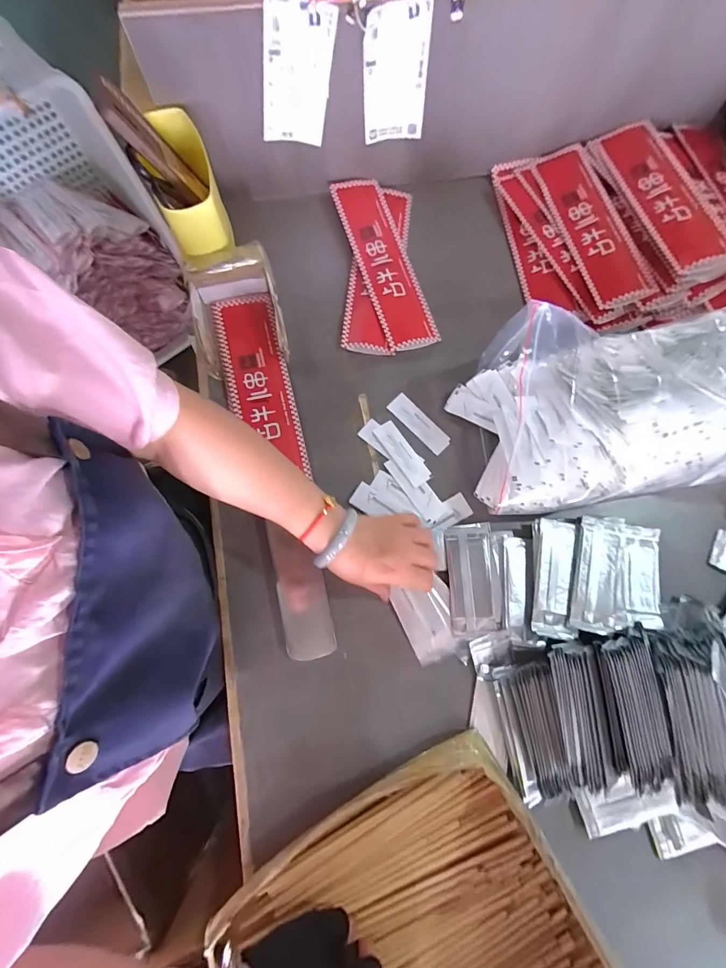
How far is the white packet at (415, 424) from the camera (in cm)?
50.9
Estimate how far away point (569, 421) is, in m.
0.371
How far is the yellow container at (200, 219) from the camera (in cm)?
47.4
